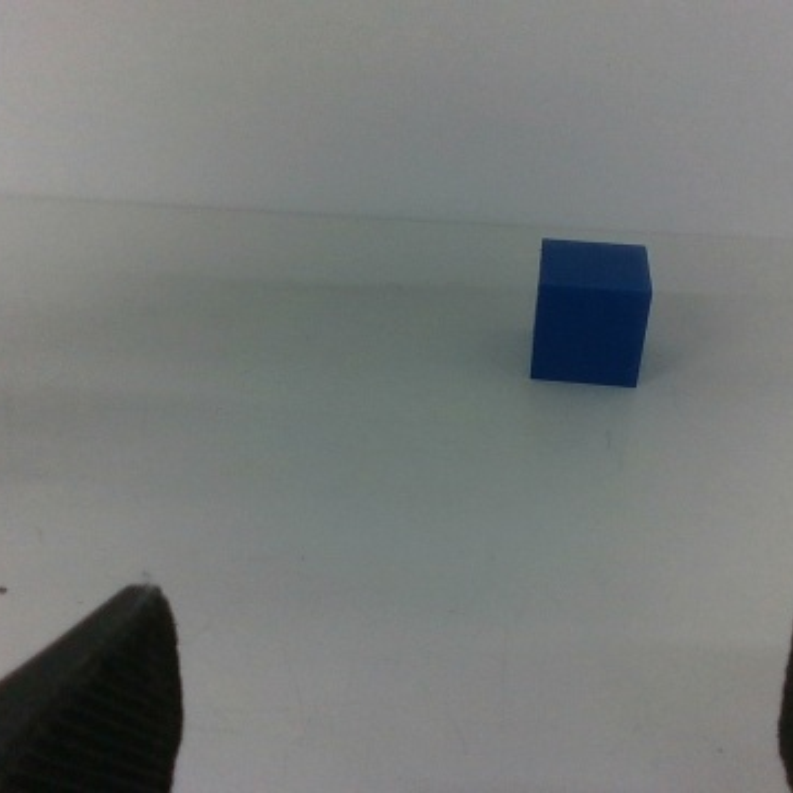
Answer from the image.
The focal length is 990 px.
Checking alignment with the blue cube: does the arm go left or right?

Right

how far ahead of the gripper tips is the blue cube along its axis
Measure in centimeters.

33.8 cm

